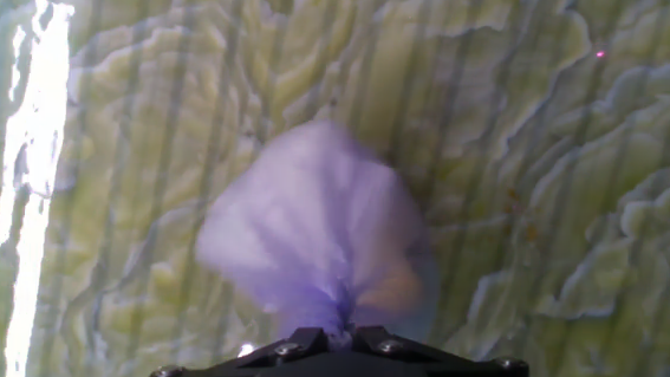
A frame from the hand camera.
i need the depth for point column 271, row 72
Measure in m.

Point column 271, row 72 sits about 0.476 metres away.

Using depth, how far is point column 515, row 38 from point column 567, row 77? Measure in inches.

About 2.3 inches.

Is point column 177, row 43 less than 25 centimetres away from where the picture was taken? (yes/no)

No.

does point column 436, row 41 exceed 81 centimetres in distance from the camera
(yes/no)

No.

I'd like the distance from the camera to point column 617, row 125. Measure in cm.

Maybe 47.1 centimetres.

